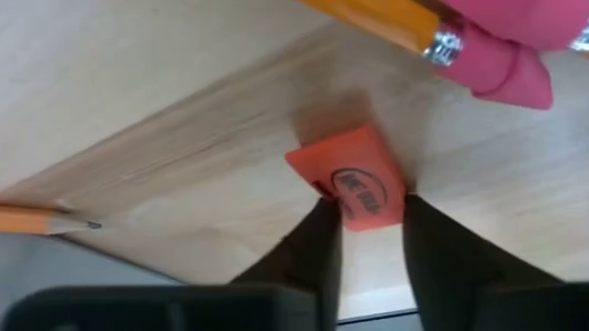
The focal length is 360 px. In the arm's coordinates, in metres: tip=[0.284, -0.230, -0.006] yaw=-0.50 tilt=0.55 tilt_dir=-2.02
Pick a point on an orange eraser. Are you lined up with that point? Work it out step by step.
Orange eraser: pixel (348, 179)
Spot straight below the gripper: (372, 211)
Error right in the image: about -0.008 m
Error up in the image: about 0.022 m
Image right, in the arm's axes = (cos(yaw), sin(yaw)) = (cos(-0.50), sin(-0.50)) = (0.878, -0.479)
Image up, in the arm's axes = (-sin(yaw), cos(yaw)) = (0.479, 0.878)
Move = error right * image right + error up * image up = -0.008 * (0.878, -0.479) + 0.022 * (0.479, 0.878) = (0.004, 0.023) m
Goal = tip + move = (0.284, -0.230) + (0.004, 0.023) = (0.288, -0.207) m
Distance to move = sqrt(0.004^2 + 0.023^2) = 0.023 m
Lined up (within 0.02 m)? 0.023 >= 0.02, so no
